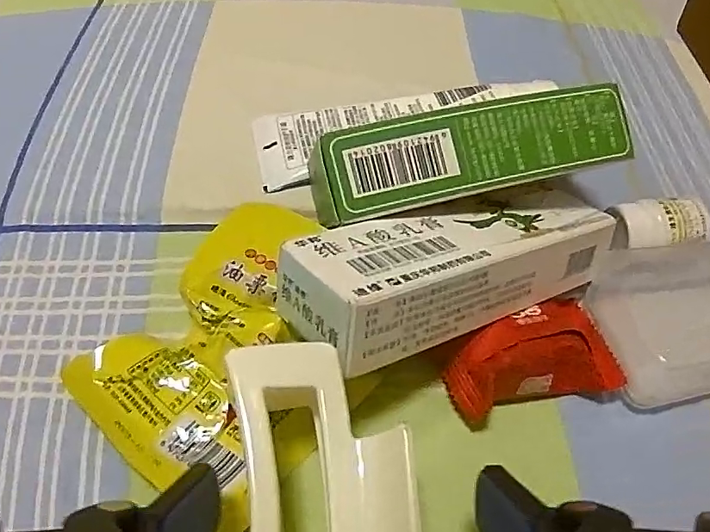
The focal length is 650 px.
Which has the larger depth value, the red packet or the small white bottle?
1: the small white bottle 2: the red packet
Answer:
1
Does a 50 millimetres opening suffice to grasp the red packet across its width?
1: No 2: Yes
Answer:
2
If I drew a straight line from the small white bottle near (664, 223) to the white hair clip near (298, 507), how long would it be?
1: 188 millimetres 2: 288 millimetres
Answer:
1
